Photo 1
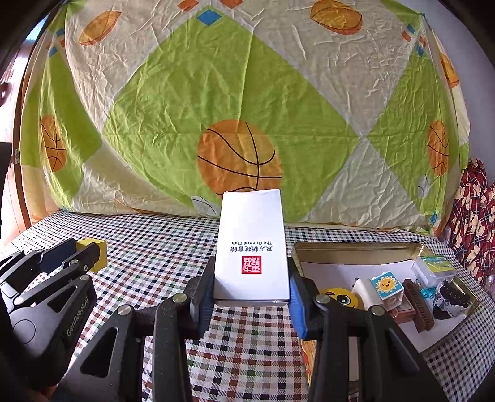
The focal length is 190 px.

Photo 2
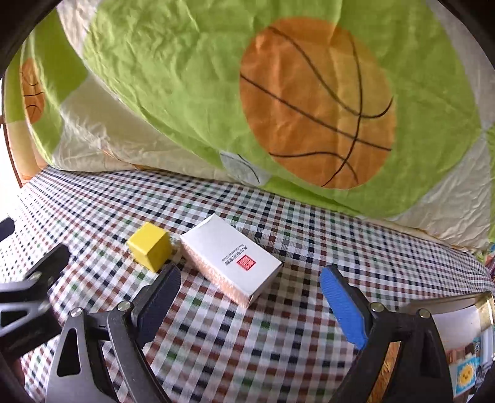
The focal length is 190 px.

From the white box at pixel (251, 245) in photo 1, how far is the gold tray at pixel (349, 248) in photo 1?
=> I'd say 214 millimetres.
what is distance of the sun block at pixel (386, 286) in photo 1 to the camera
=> Roughly 167 millimetres.
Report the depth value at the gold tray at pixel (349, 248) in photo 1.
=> Its depth is about 257 millimetres.
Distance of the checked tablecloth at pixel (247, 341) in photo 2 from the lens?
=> Close to 116 millimetres.
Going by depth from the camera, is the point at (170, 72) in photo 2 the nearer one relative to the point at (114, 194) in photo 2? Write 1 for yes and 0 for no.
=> 1
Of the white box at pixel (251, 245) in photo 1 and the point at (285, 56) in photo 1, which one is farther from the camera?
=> My answer is the point at (285, 56) in photo 1.
